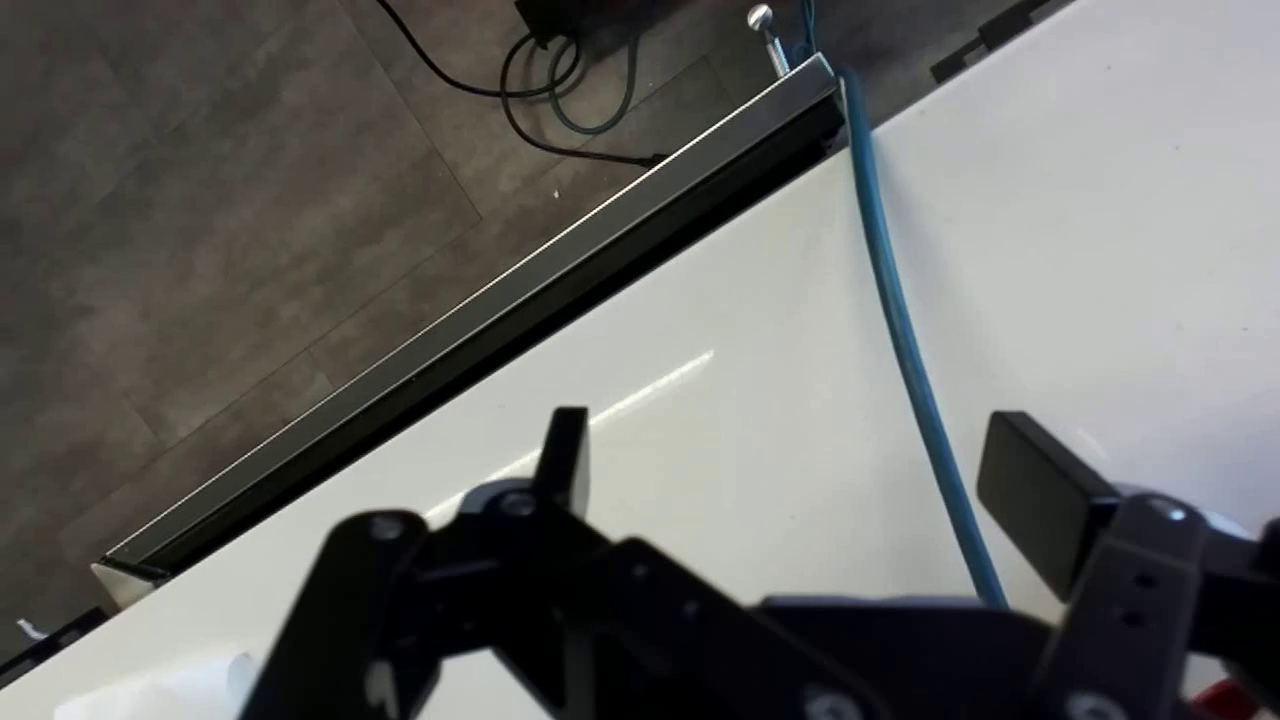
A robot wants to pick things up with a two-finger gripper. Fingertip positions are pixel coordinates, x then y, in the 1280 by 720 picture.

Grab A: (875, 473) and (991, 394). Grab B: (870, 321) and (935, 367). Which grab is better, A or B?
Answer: A

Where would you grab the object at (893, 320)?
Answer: [[863, 354], [944, 334]]

